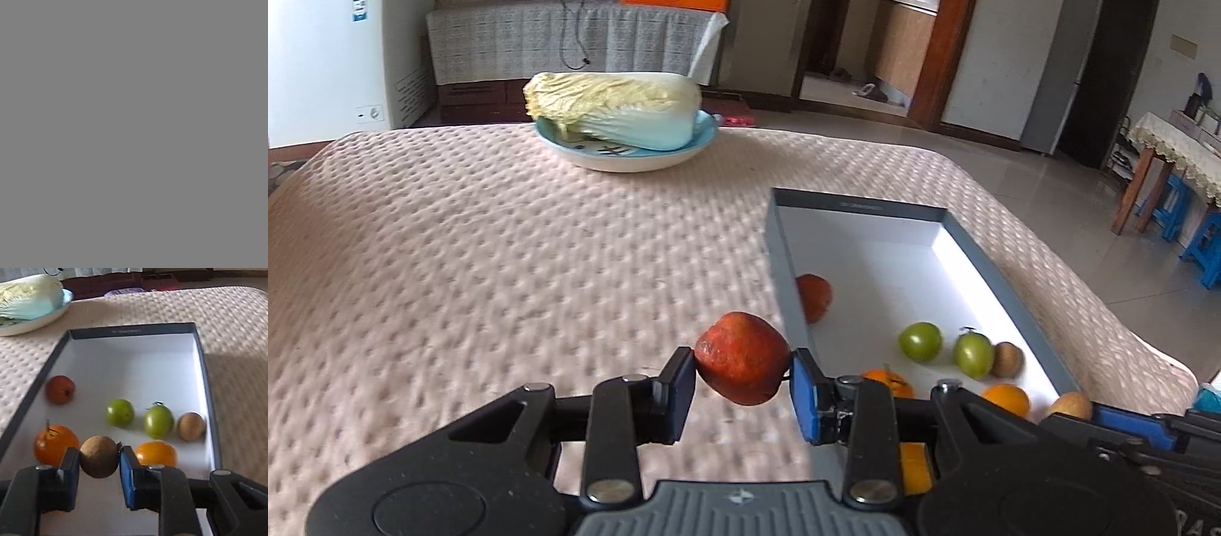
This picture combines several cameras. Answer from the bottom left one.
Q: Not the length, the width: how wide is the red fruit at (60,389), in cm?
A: Around 3.4 centimeters across.
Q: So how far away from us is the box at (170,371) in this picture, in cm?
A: 35.3 centimeters.
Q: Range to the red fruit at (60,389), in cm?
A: 32.0 centimeters or so.
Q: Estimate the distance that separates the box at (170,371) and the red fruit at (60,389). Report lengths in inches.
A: 5.2 inches or so.
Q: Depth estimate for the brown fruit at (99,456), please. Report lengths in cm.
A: 12.4 centimeters, roughly.
